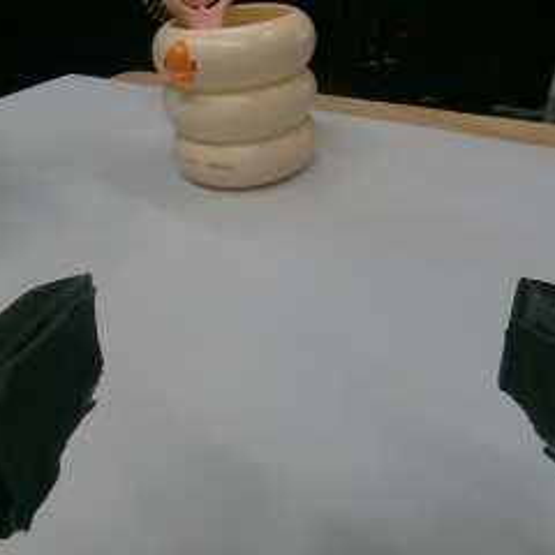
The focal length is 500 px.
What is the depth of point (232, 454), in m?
0.176
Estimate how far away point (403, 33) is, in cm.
182.0
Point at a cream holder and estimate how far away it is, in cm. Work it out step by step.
Location: (241, 91)
Opposite edges: (164, 99), (314, 93)
Apparent size = sqrt((314 - 164)^2 + (99 - 93)^2) = 150 px
Real size: about 9.5 cm
Distance = focal length * real size / apparent size = 500 * 9.5 / 150 = 31.7 cm
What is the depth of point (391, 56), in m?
1.806
